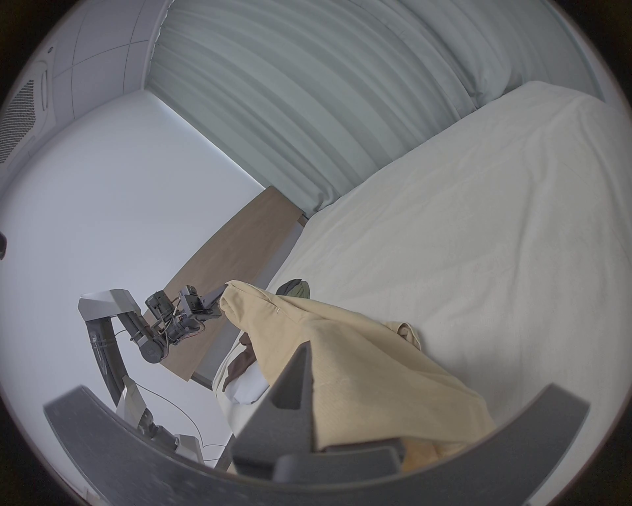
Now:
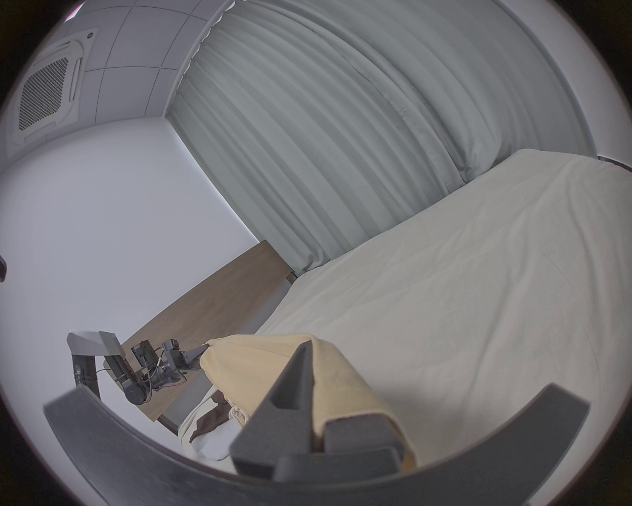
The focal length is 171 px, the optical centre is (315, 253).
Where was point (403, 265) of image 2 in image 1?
[420, 183]
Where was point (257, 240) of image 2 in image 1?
[263, 187]
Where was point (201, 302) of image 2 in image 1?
[217, 254]
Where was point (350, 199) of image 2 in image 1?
[356, 129]
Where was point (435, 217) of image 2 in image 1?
[449, 139]
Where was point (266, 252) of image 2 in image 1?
[275, 197]
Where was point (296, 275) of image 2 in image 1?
[307, 216]
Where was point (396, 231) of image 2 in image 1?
[408, 157]
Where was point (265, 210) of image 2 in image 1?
[267, 154]
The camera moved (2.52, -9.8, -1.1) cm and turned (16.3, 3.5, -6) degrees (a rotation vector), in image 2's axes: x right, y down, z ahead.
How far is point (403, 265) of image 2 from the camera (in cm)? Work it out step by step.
In image 1: (420, 183)
Lens distortion: too large to triangulate
Depth by eye: about 61.0 cm
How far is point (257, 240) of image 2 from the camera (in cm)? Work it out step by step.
In image 1: (263, 187)
Lens distortion: small
Without the rotation = (263, 187) rotated by (-16.3, -3.5, 6) degrees = (260, 233)
Disparity in y = 233 - 240 = -7 px, too small to triangulate
Depth by eye: about 157.8 cm
